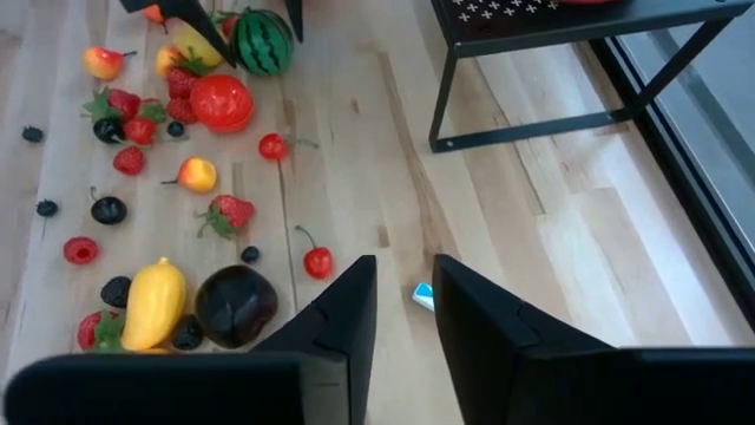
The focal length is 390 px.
Q: Tool tip moves 0.08 m along its heading. Still short of the dark berry at 113,294 afterwards? Yes or no?
A: yes
Q: Please report the distance between the lens and the black perforated metal stand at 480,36.
A: 0.247 m.
Q: Would lining up on the dark berry at 113,294 mean heading right? Yes or no?
A: no
Q: How far should you strafe to line up with the black perforated metal stand?
A: It comes to 0.058 m to the right.
Q: Along the gripper frame's vertical axis, how far is the dark berry at 113,294 from where the gripper points?
A: Looks like 0.108 m down.
